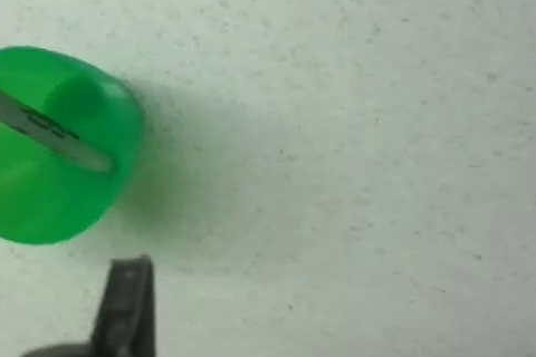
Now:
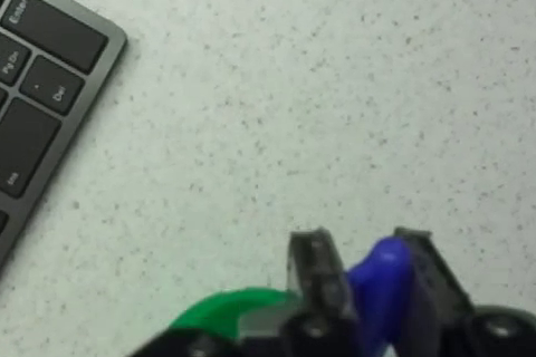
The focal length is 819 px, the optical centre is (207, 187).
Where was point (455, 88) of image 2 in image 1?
out of view
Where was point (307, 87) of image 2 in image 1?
out of view
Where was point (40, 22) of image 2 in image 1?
out of view
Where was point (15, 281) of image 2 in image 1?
out of view
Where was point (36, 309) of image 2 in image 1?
out of view
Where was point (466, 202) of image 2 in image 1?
out of view
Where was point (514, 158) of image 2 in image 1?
out of view
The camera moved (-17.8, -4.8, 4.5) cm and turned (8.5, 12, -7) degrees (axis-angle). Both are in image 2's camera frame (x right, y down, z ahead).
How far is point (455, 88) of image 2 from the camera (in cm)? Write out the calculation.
Same point in image 1: out of view, so can't triangulate
Depth ≈ 33.1 cm
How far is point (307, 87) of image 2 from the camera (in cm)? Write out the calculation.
Same point in image 1: out of view, so can't triangulate
Depth ≈ 33.0 cm
